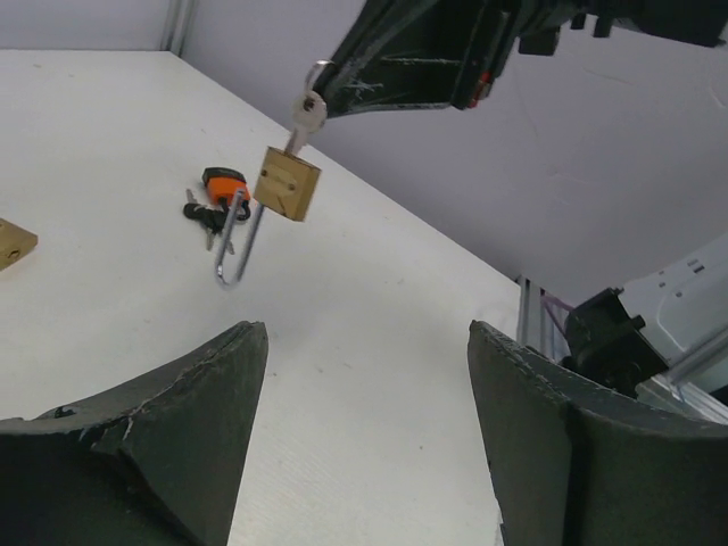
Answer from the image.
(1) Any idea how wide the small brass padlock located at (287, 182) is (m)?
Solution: 0.027 m
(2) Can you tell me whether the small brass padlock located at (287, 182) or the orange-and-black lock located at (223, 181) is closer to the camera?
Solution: The small brass padlock
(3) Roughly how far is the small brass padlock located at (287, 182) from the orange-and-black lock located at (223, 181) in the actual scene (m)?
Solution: 0.316 m
